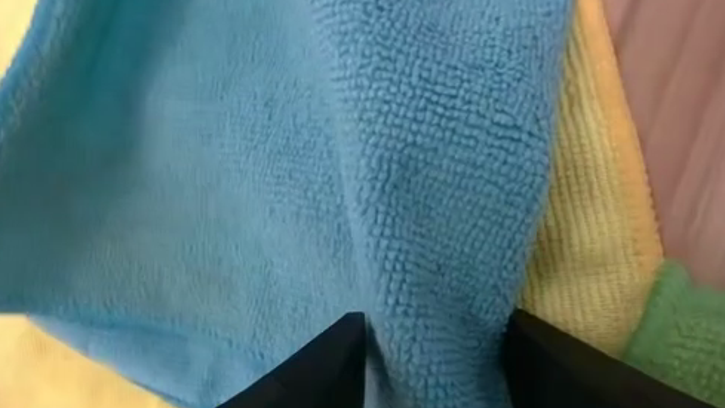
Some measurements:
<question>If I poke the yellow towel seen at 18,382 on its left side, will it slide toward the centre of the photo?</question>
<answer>yes</answer>
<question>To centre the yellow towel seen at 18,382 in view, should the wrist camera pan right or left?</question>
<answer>left</answer>
